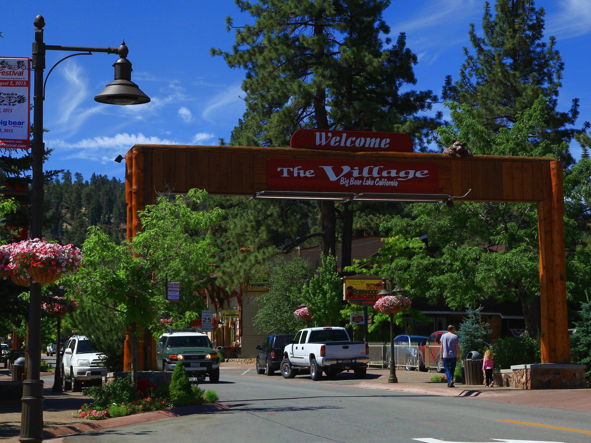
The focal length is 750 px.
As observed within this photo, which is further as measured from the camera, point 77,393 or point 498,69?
point 498,69

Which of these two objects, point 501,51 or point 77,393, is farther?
point 501,51

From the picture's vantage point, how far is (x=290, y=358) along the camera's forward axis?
32.3 meters

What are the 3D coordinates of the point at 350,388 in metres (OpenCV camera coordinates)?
(1.81, 5.45, 24.65)

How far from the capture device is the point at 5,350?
54805 mm

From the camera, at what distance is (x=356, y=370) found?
97.2 feet

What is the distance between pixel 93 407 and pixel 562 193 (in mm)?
14116

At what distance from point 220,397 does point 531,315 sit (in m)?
14.6

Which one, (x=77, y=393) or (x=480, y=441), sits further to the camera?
(x=77, y=393)

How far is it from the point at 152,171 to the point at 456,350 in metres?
10.6

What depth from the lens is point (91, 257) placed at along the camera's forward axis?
52.1ft

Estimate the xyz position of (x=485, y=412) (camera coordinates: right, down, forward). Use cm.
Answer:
(396, 398, 1561)

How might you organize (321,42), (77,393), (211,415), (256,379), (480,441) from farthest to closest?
1. (321,42)
2. (256,379)
3. (77,393)
4. (211,415)
5. (480,441)

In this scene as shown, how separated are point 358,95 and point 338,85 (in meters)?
1.66

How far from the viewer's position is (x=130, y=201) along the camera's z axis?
19812 millimetres

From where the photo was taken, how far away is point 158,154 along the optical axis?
19.9 metres

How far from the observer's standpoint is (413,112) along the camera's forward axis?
4184cm

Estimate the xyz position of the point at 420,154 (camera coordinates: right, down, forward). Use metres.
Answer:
(3.55, -1.90, 21.20)

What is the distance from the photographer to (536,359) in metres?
23.5

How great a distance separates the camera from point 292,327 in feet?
151

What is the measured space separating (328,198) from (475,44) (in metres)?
32.7

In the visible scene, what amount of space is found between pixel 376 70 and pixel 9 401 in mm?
24392

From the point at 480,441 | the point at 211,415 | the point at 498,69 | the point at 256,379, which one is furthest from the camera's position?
the point at 498,69
